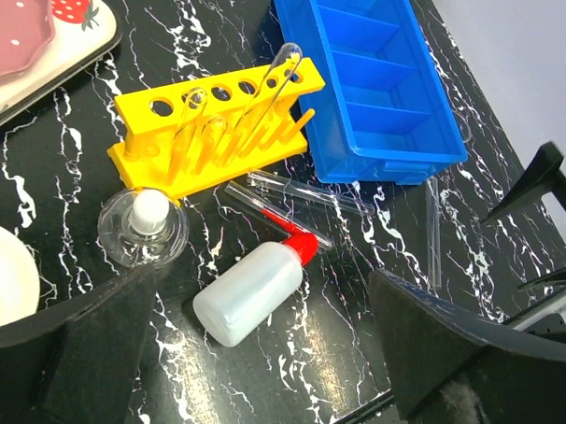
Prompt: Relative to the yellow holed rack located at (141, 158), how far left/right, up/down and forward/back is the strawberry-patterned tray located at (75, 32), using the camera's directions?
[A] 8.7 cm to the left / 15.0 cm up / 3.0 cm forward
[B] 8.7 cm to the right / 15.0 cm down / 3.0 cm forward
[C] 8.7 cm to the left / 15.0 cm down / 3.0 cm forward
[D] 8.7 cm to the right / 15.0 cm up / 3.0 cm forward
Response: A

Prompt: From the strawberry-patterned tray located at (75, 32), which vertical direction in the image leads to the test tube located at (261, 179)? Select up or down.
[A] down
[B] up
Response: A

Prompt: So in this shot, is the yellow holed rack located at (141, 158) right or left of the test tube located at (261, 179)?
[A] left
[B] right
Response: A

